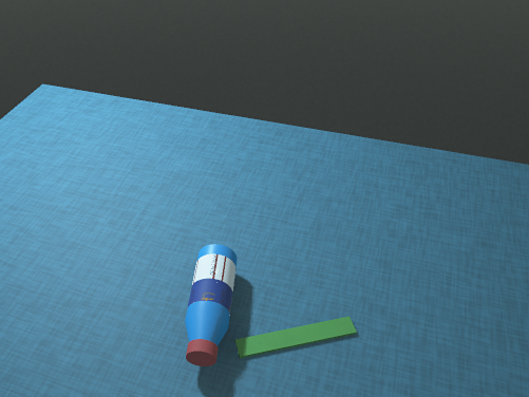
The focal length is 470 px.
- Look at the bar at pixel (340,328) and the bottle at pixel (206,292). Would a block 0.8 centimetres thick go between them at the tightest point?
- yep
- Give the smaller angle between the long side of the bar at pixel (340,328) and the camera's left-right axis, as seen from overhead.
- 15 deg
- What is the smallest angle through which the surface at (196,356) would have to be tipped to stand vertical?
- 1 deg
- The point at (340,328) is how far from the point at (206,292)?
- 14.7 centimetres
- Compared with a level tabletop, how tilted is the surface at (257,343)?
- 0 deg
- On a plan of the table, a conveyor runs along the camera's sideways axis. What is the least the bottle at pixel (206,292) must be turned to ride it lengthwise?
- 87 deg
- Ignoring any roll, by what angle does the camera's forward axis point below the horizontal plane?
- 42 deg
